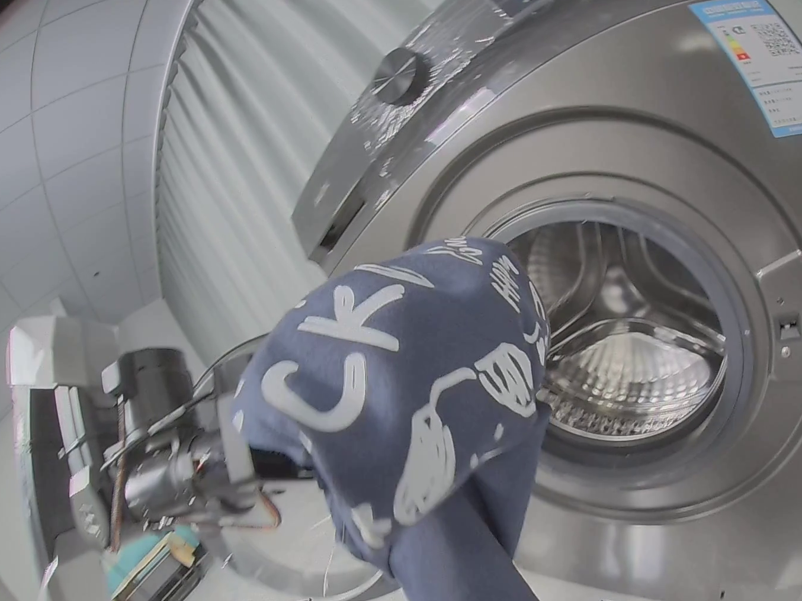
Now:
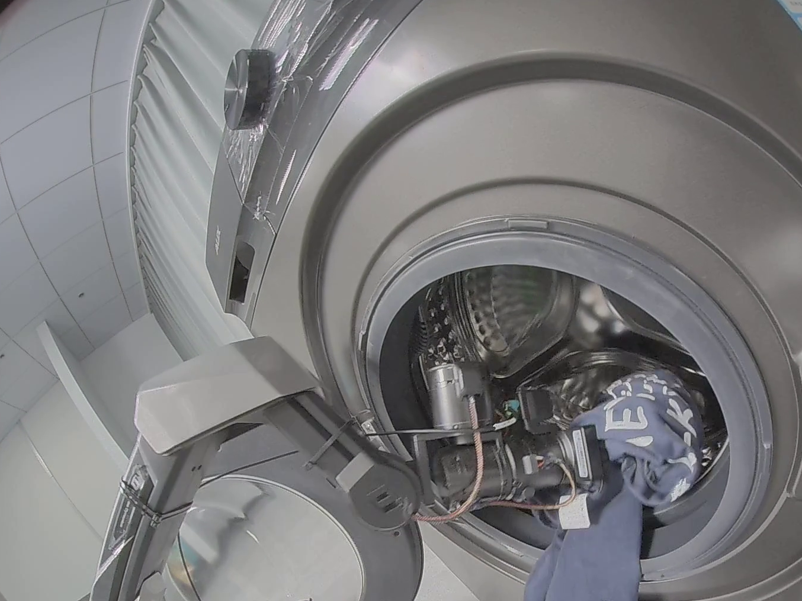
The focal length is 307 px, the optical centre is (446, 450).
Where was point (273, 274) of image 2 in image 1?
[382, 221]
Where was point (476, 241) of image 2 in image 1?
[567, 204]
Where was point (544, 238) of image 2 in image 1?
[610, 205]
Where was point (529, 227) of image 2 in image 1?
[602, 198]
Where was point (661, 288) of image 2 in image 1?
[676, 235]
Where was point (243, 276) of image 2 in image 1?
[342, 225]
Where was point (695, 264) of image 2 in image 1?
[693, 223]
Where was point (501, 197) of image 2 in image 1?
[585, 180]
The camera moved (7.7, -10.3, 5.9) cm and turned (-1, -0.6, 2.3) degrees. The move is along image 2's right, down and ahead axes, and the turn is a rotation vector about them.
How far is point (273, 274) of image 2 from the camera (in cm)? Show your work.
Same point in image 1: (382, 221)
Lens distortion: too large to triangulate
Estimated depth ≈ 23.4 cm
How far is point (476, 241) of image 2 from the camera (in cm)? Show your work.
Same point in image 1: (567, 204)
Lens distortion: too large to triangulate
Estimated depth ≈ 13.4 cm
